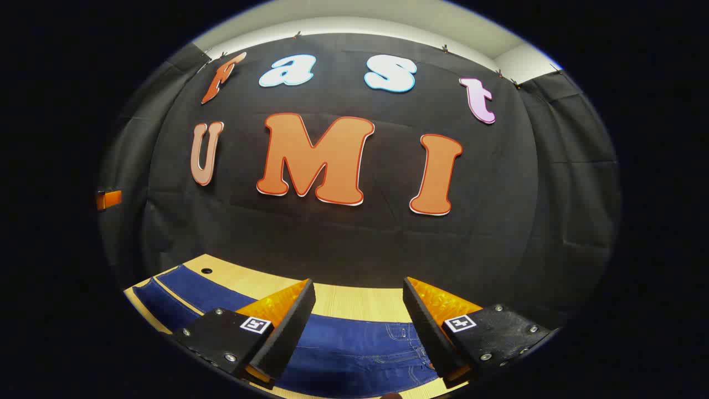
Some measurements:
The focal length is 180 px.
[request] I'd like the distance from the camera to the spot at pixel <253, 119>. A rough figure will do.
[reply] About 44 centimetres from the camera.
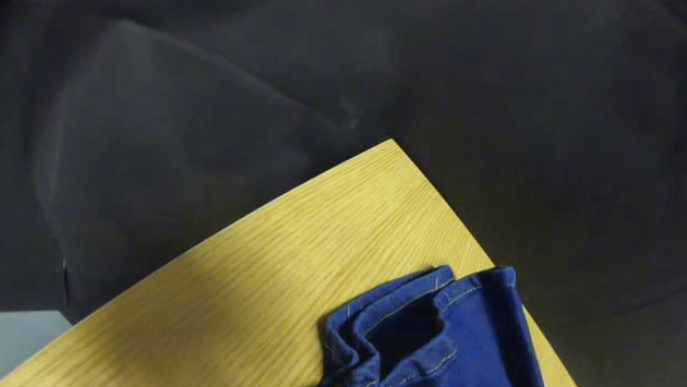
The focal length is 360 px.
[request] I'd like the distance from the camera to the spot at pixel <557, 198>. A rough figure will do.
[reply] About 31 centimetres from the camera.
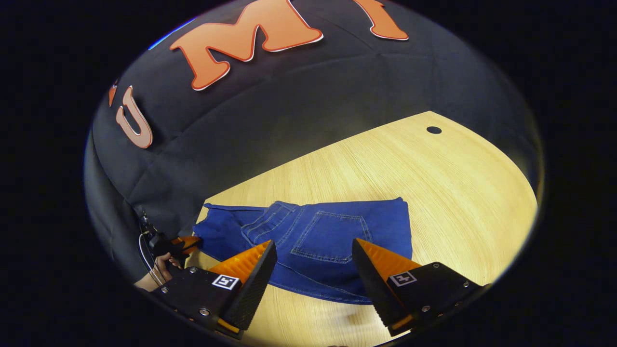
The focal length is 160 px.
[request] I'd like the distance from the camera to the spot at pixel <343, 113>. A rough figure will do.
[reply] About 44 centimetres from the camera.
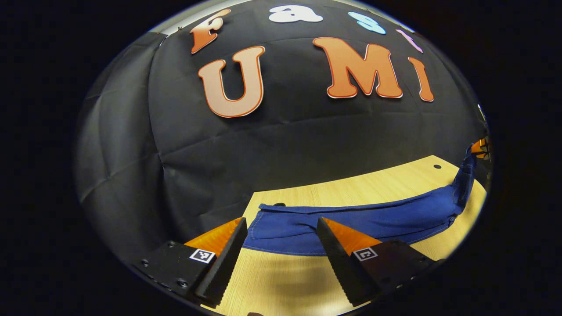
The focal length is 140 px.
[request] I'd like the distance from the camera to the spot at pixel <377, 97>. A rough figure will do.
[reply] About 40 centimetres from the camera.
